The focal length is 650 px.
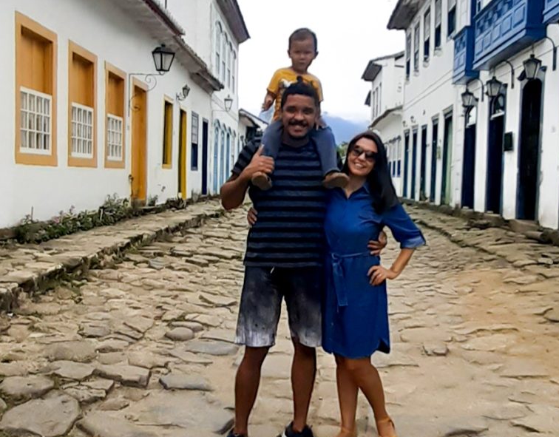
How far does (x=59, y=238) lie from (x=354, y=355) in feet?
20.0

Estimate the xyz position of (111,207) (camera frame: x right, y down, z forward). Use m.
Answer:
(-2.80, -0.19, 10.77)

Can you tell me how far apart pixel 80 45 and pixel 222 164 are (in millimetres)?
15735

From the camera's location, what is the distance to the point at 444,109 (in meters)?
17.4

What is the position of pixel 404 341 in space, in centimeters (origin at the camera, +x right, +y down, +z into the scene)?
(97, 96, 509)

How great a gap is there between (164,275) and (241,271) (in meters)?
1.18

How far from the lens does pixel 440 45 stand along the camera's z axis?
17.7 m

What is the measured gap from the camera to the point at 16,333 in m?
4.50

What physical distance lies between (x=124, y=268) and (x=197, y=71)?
11078 millimetres

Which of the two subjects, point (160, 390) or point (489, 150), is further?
point (489, 150)

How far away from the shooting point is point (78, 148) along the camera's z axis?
970 centimetres

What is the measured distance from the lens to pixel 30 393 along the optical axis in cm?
348

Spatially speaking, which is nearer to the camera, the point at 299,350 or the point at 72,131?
the point at 299,350

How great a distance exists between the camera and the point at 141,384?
386cm

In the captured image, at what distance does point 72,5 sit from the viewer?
30.0 ft

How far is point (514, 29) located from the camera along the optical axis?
10.6 metres

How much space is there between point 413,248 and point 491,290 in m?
4.25

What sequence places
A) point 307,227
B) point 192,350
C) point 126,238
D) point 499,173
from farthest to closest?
1. point 499,173
2. point 126,238
3. point 192,350
4. point 307,227

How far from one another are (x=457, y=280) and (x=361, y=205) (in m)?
5.10

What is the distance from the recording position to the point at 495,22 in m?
11.8

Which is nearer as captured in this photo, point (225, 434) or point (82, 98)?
point (225, 434)

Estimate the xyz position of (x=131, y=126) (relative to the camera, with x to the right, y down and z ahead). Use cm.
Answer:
(-288, -179, 1261)

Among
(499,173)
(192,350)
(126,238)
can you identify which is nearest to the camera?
(192,350)
